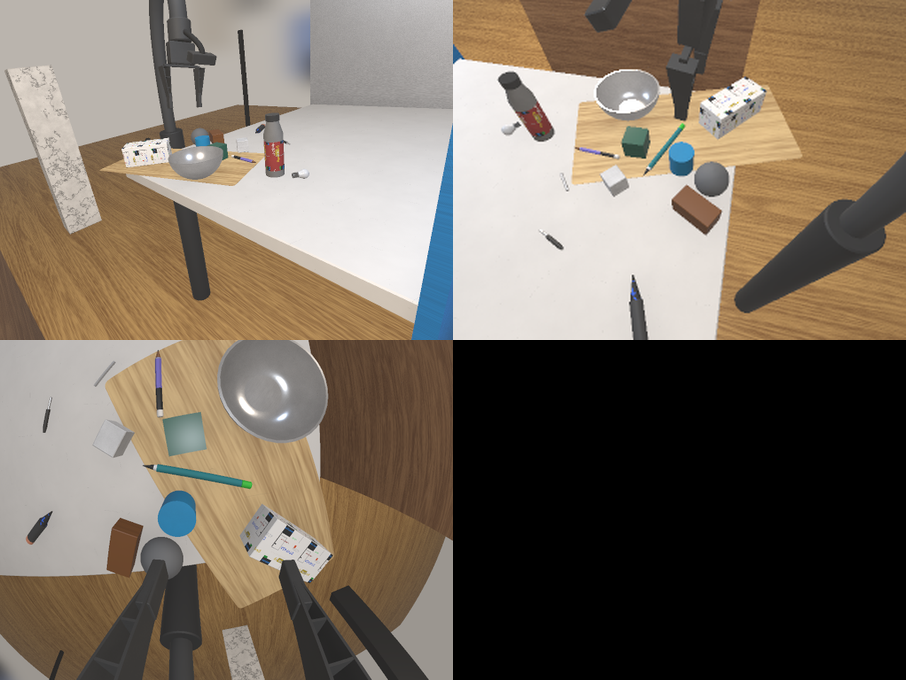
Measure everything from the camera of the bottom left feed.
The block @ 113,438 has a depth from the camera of 18 centimetres.
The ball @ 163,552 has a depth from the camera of 22 centimetres.
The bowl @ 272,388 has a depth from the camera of 22 centimetres.
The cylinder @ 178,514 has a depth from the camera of 21 centimetres.
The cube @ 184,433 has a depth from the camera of 19 centimetres.
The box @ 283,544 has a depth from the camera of 23 centimetres.
